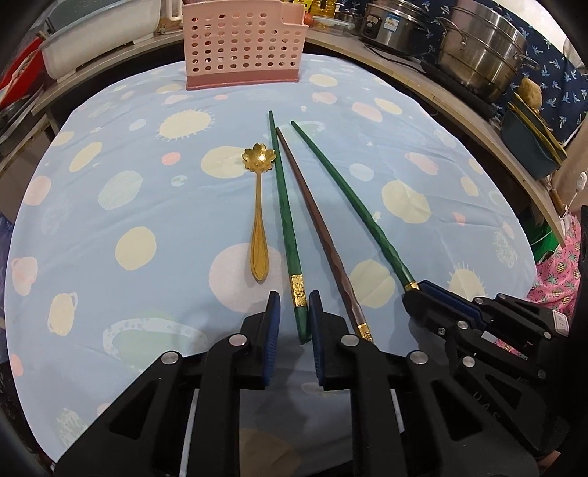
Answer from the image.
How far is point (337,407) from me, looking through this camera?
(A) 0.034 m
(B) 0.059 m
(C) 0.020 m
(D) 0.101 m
D
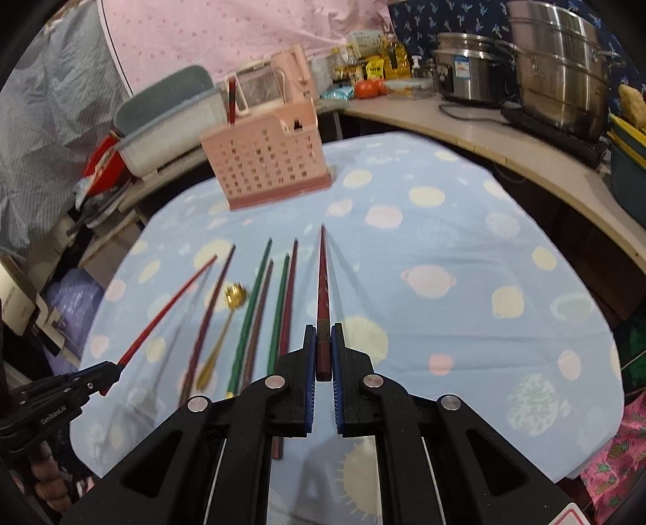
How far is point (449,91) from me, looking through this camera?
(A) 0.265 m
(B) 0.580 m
B
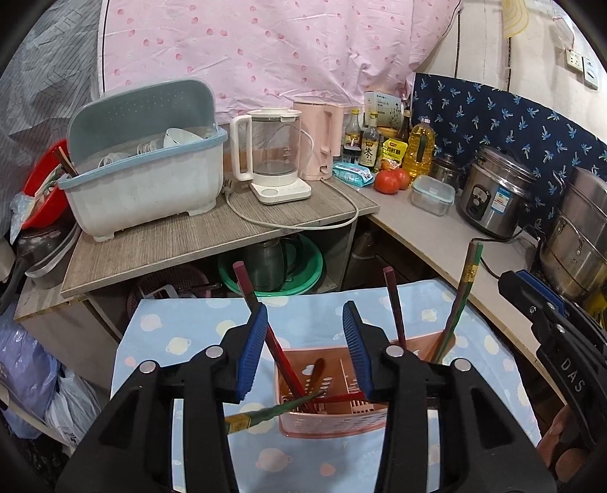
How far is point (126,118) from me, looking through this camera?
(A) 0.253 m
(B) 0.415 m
B
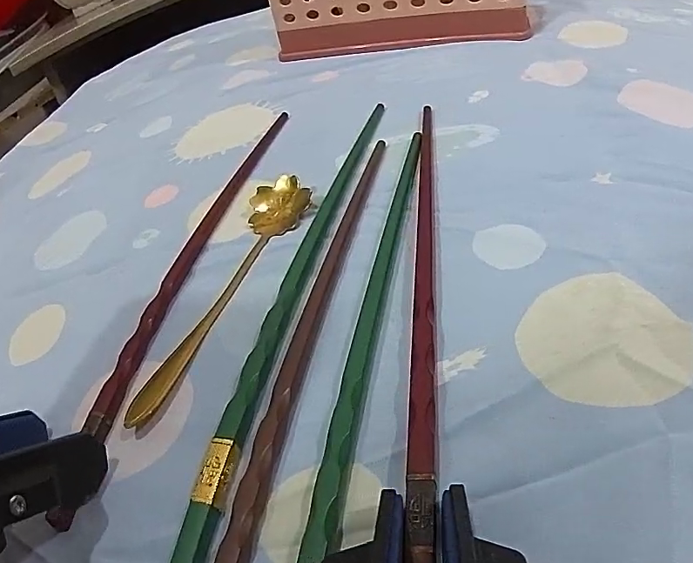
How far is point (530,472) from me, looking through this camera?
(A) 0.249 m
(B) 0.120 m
B
